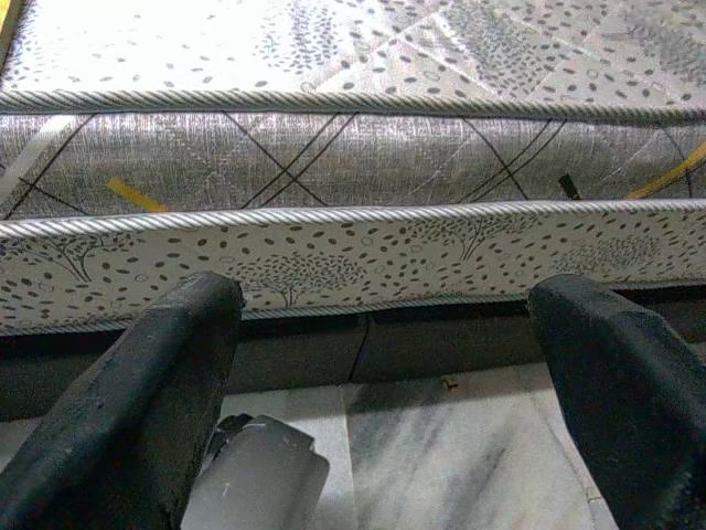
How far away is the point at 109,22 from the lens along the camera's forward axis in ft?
0.901

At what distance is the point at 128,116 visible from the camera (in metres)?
0.241

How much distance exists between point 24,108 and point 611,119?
0.343 metres

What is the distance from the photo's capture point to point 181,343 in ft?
0.223

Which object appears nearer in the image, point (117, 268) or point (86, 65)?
point (86, 65)

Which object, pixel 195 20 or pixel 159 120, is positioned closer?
pixel 159 120

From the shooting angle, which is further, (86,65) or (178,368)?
(86,65)

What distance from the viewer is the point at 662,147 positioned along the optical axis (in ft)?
1.019

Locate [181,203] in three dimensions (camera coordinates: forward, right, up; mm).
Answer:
(269, -102, 35)

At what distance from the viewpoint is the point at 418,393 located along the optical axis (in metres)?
0.601

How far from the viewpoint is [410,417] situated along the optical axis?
583mm

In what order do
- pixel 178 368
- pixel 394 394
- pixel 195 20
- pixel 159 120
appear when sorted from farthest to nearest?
pixel 394 394 > pixel 195 20 > pixel 159 120 > pixel 178 368

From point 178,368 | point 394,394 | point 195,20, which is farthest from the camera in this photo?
point 394,394

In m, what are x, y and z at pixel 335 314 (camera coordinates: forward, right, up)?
(0.413, -0.015, -0.047)

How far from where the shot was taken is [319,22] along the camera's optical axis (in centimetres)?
30.3

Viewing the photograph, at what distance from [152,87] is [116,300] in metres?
0.165

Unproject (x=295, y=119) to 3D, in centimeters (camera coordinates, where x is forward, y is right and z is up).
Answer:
(25.7, -3.3, 8.1)

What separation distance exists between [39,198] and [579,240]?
37.2 centimetres

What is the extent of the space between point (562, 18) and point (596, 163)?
13.0 centimetres

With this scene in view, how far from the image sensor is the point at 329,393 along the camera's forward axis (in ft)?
1.906

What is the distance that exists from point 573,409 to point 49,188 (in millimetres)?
273

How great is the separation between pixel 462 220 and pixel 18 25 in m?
0.294

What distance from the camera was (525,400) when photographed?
0.618 meters
